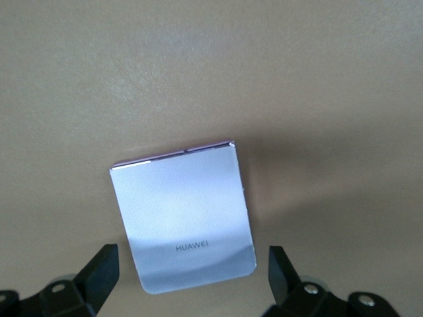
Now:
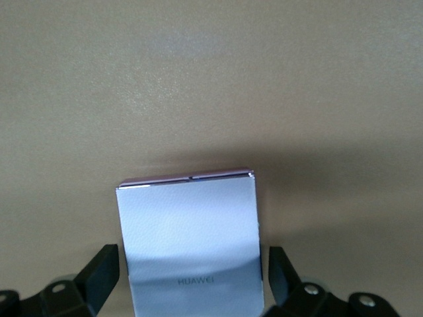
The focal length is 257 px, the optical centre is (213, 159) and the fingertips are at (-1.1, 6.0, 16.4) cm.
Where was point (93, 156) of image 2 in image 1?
[85, 142]
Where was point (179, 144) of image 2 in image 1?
[164, 124]
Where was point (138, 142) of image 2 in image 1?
[126, 125]
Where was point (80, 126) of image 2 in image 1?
[70, 115]
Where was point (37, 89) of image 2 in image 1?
[25, 84]
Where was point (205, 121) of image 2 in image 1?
[185, 100]
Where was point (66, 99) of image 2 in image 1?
[54, 91]
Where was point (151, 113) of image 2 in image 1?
[135, 97]
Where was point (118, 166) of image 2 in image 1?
[110, 150]
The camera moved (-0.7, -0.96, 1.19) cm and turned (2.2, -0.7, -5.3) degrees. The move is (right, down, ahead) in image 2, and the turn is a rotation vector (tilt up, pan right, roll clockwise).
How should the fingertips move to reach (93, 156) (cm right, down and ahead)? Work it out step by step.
Match in image 1: (85, 142)
Lens distortion: small
Corrected for the turn = (85, 142) rotated by (-2.2, 0.7, 5.3) degrees = (91, 140)
Shift in y = 140 - 156 = -16 px
Pixels from centre = 140 - 159 = -19 px
Depth = (focal length * move down - pixels from centre * move ahead) / shift = (257 * (-0.96) - (-19) * 1.19) / (-16) = (-246.72 - (-22.61)) / (-16) = -224.11 / (-16) = 14.0 cm
Right of the camera = (x - centre x) * depth / focal length = (93 - 213) * 14.0 / 257 = -6.5 cm
Down from the camera = (y - centre y) * depth / focal length = (156 - 159) * 14.0 / 257 = -0.2 cm
Offset = (right, down, depth) - fingertips = (-6.5, -0.2, 14.0) - (-1.1, 6.0, 16.4) = (-5.4, -6.2, -2.4) cm
Between the fingers? no
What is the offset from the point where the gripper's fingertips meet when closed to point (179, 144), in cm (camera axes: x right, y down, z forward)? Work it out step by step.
Match in image 1: (164, 124)
Lens distortion: small
Corrected for the turn = (164, 124) rotated by (-2.2, 0.7, 5.3) degrees = (170, 130)
Shift in y = 130 - 144 = -14 px
Pixels from centre = 130 - 159 = -29 px
Depth = (focal length * move down - pixels from centre * move ahead) / shift = (257 * (-0.96) - (-29) * 1.19) / (-14) = (-246.72 - (-34.51)) / (-14) = -212.21 / (-14) = 15.2 cm
Right of the camera = (x - centre x) * depth / focal length = (179 - 213) * 15.2 / 257 = -2.0 cm
Down from the camera = (y - centre y) * depth / focal length = (144 - 159) * 15.2 / 257 = -0.9 cm
Offset = (right, down, depth) - fingertips = (-2.0, -0.9, 15.2) - (-1.1, 6.0, 16.4) = (-0.9, -6.9, -1.2) cm
Between the fingers? no
